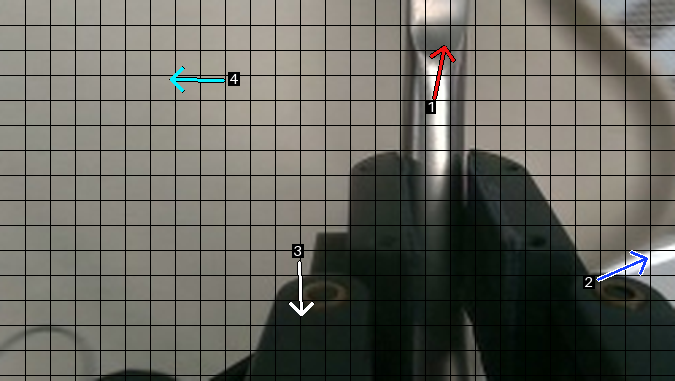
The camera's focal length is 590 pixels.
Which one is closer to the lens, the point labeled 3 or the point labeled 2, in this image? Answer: point labeled 3
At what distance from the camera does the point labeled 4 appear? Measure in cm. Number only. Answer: 16.9
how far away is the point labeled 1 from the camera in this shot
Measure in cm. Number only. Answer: 10.9
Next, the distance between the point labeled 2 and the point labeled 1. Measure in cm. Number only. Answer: 6.0
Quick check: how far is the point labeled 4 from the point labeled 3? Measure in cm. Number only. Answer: 11.8
